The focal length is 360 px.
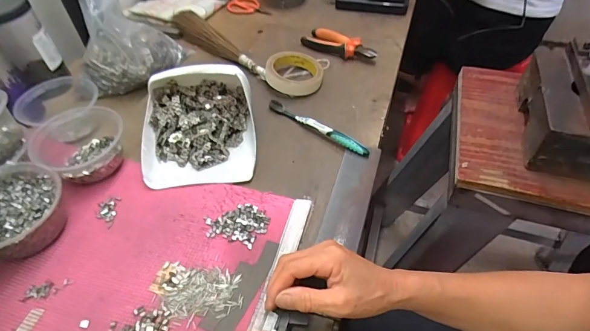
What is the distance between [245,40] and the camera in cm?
74.7

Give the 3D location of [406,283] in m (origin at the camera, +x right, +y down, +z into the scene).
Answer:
(0.109, 0.115, 0.353)

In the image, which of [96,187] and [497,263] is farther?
[497,263]

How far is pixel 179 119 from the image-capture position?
520 mm

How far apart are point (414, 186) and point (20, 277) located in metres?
0.902

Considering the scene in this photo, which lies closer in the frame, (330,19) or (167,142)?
(167,142)

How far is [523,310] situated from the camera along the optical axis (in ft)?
1.131

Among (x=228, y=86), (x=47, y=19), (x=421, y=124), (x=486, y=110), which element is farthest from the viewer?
(x=421, y=124)

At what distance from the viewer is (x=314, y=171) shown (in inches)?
19.76

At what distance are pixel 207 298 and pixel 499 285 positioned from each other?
0.296 meters

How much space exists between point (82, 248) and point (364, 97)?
1.512 feet

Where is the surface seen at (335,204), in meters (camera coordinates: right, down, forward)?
(0.051, 0.049, 0.459)

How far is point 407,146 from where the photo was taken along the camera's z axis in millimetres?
1407

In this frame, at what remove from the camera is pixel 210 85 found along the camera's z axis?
55.6 cm

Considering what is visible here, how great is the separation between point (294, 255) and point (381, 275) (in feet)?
0.283

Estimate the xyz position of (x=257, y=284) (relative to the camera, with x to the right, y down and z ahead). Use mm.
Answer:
(-41, 128, 391)

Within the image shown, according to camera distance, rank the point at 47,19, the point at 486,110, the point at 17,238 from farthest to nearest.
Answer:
the point at 47,19 > the point at 486,110 > the point at 17,238

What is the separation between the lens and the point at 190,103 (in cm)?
53.0

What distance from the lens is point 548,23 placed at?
39.07 inches

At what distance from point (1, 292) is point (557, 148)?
0.699 m

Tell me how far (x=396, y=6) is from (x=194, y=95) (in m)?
0.492

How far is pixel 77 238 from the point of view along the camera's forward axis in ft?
1.427
